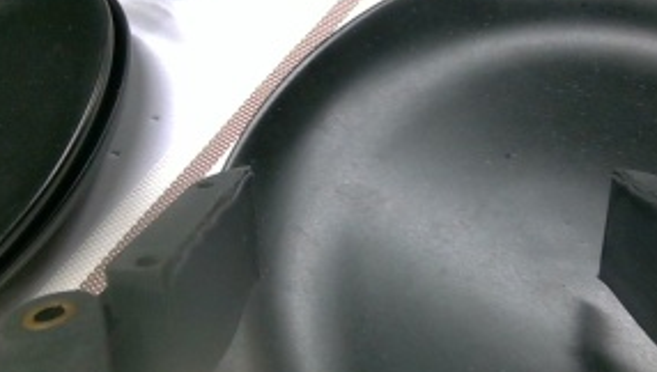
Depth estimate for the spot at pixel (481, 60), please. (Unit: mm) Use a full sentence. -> The spot at pixel (481, 60) has a depth from the camera of 172 millimeters.
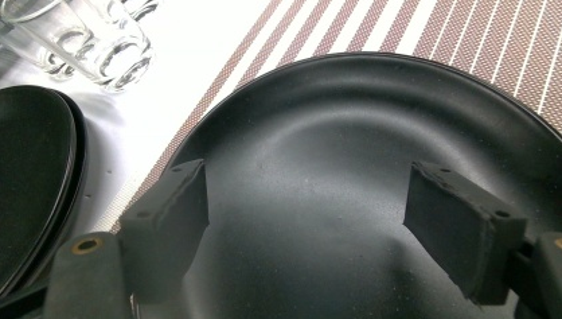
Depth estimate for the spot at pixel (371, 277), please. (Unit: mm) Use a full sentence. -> The spot at pixel (371, 277) has a depth from the camera of 139 millimeters.
